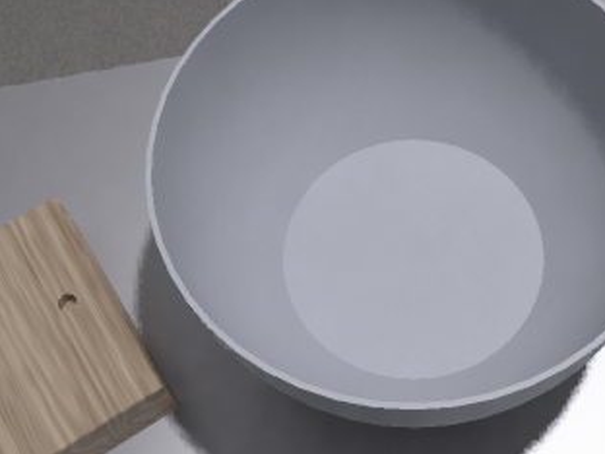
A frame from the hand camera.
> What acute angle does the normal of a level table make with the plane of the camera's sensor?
64°.
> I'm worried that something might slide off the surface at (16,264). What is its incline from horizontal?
0°.
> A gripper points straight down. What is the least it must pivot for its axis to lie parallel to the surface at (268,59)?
12°.
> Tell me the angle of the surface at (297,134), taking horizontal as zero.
57°.
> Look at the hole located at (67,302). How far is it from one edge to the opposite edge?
0.007 m.
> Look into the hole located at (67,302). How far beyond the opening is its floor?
0.006 m.
